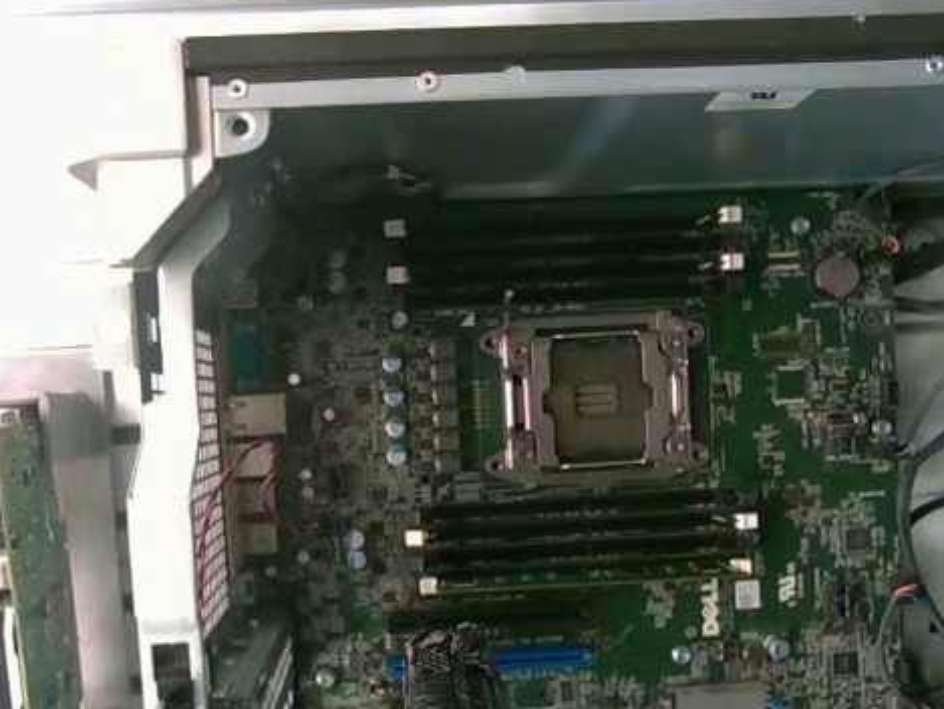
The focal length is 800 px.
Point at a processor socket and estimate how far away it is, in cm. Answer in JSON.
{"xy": [596, 383], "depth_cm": 35.7}
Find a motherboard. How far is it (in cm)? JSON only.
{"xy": [586, 432], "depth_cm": 35.8}
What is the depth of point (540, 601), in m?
0.362
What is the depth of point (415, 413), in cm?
35.7
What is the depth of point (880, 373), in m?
0.365
